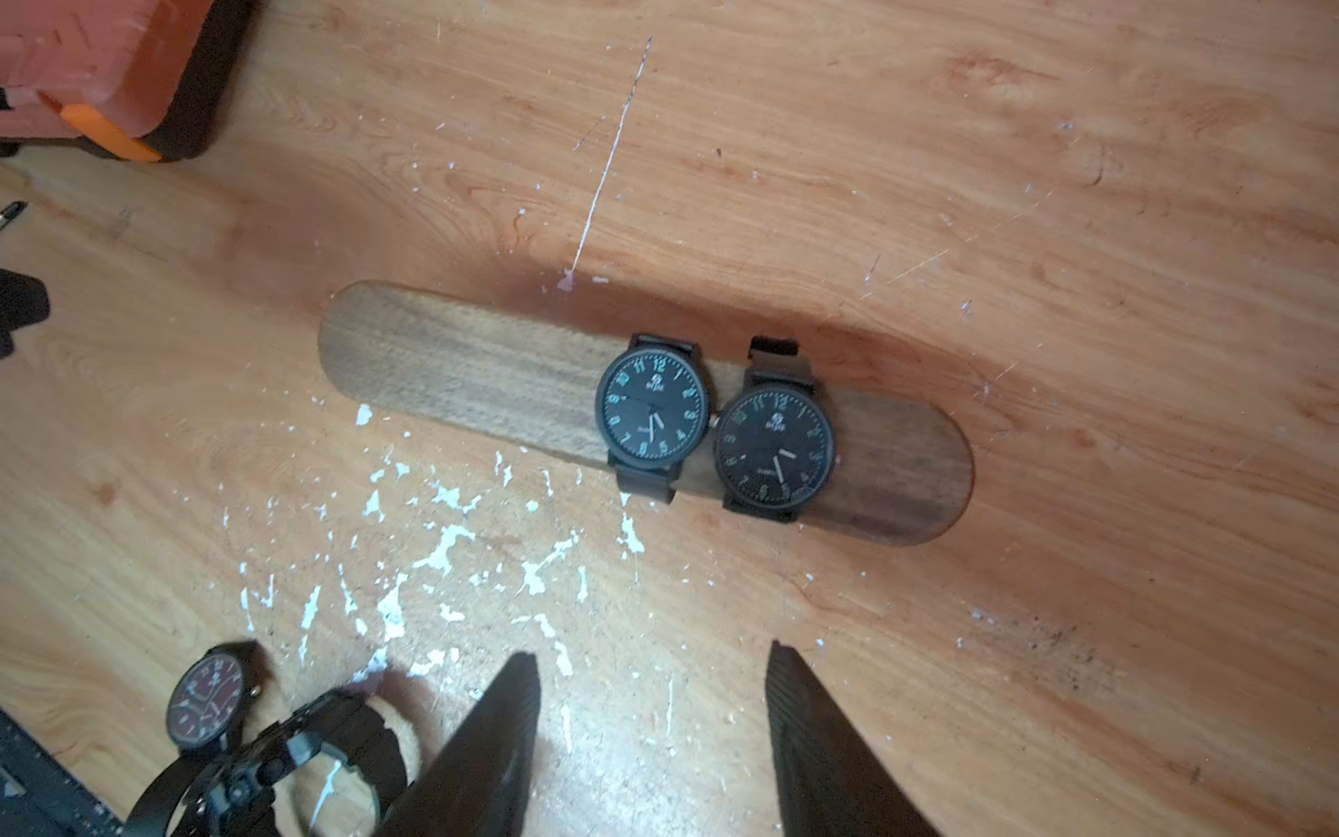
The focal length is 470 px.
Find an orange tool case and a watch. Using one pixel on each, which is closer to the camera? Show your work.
Orange tool case: at (114, 71), depth ≈ 23.2 cm
Watch: at (774, 451), depth ≈ 13.2 cm
Comparison: 13.2 < 23.2
Closer: watch
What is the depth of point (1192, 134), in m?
0.192
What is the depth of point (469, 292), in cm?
20.8
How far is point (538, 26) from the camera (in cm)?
22.3
